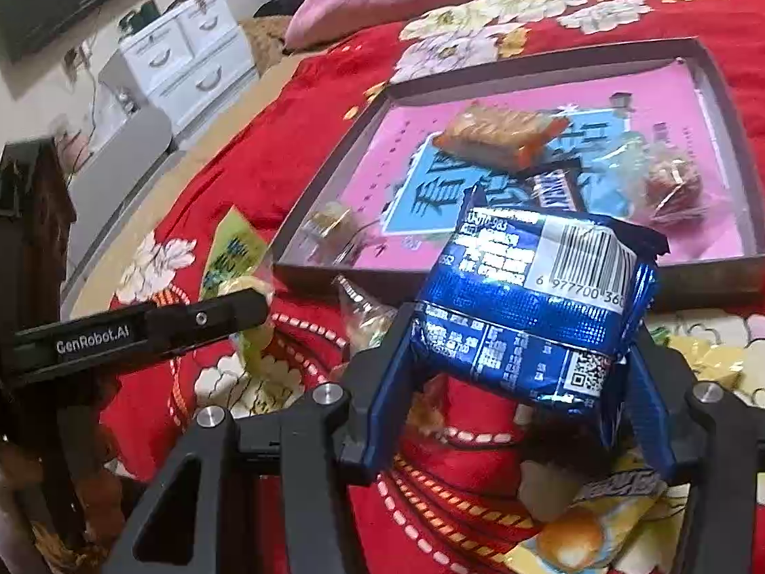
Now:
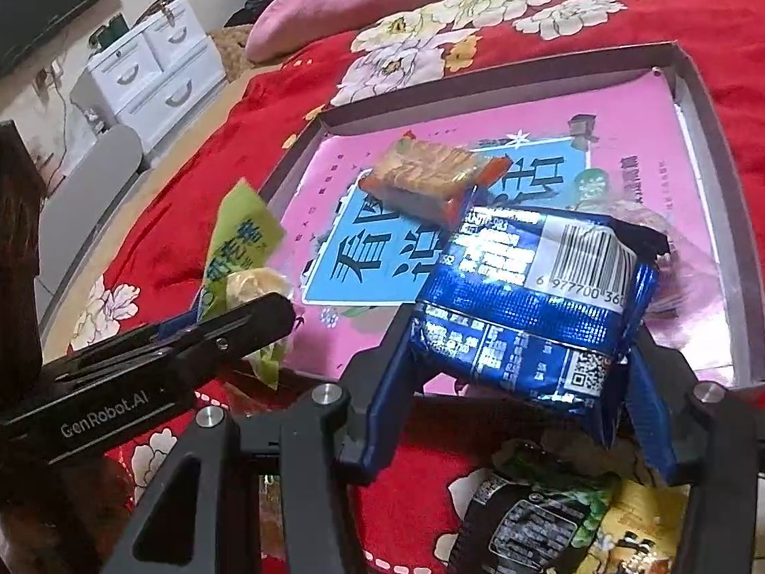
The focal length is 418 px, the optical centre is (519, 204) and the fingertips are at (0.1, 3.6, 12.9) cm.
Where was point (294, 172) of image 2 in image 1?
[363, 136]
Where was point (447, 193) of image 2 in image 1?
[520, 142]
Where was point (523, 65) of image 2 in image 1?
[568, 53]
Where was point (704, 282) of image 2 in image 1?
[720, 205]
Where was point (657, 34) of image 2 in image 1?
[681, 31]
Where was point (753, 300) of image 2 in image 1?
[758, 216]
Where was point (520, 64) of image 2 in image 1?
[566, 52]
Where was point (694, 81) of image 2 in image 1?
[711, 69]
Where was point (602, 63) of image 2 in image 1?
[635, 53]
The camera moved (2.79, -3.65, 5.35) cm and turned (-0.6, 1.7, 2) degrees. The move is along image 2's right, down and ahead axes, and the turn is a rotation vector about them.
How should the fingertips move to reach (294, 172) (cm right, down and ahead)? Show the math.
Match in image 1: (363, 136)
Lens distortion: too large to triangulate
Depth by eye ≈ 30.2 cm
Right of the camera ≈ -18.2 cm
Down from the camera ≈ -2.6 cm
Offset = (right, down, depth) - fingertips = (-18.2, -2.6, 30.2) - (0.1, 3.6, 12.9) = (-18.3, -6.2, 17.3) cm
Between the fingers? no
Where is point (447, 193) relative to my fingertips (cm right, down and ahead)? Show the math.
Match in image 1: (520, 142)
Lens distortion: small
With the camera's turn undone = (520, 142) rotated by (0.6, -1.7, -2) degrees = (505, 138)
Disparity in x = 505 - 447 = 58 px
Pixels from centre = 505 - 519 = -14 px
Depth = (focal length * move right - pixels from centre * move ahead) / disparity = (418 * 2.79 - (-14) * 5.35) / 58 = (1166.22 - (-74.9)) / 58 = 1241.12 / 58 = 21.4 cm
Right of the camera = (x - centre x) * depth / focal length = (447 - 519) * 21.4 / 418 = -3.7 cm
Down from the camera = (y - centre y) * depth / focal length = (193 - 204) * 21.4 / 418 = -0.6 cm
Offset = (right, down, depth) - fingertips = (-3.7, -0.6, 21.4) - (0.1, 3.6, 12.9) = (-3.8, -4.2, 8.5) cm
Between the fingers? no
